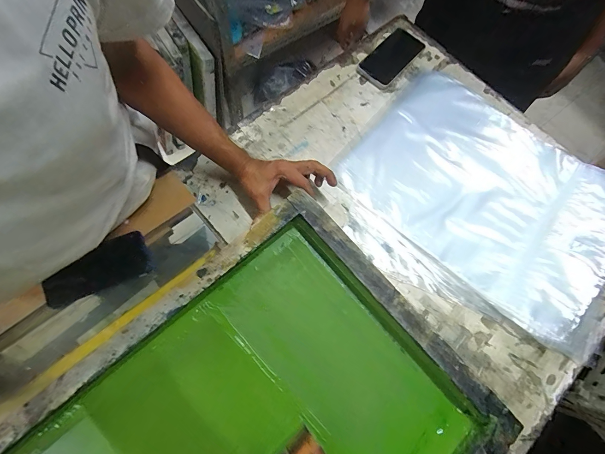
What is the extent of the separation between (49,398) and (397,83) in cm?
77.4

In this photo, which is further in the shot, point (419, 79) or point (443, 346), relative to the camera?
point (419, 79)

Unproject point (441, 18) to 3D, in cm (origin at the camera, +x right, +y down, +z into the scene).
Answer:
(38.4, -57.8, 83.8)

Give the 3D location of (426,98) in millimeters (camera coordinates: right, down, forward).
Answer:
(258, -268, 628)

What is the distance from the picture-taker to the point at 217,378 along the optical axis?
0.44 m

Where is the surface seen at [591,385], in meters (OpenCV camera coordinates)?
(0.443, 0.242, 0.463)

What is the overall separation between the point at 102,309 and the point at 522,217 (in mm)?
956

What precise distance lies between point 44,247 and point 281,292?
0.30 metres

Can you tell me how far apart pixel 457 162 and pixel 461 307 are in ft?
0.89

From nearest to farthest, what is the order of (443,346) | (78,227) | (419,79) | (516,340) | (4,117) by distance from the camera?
(4,117) → (78,227) → (443,346) → (516,340) → (419,79)

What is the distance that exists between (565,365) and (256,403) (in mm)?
488

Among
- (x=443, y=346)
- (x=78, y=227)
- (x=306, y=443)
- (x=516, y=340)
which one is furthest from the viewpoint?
(x=516, y=340)

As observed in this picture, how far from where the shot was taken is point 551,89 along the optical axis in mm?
810

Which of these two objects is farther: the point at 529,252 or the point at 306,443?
the point at 529,252

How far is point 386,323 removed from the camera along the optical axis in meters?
0.47

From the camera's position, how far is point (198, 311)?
451mm

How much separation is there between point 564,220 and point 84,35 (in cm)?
71.8

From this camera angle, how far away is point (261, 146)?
0.57 meters

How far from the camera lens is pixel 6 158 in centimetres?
19.1

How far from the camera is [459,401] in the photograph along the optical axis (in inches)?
17.68

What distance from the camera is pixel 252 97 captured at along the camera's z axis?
1.47 meters

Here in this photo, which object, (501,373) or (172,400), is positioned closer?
(172,400)

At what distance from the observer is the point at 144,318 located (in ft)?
1.35
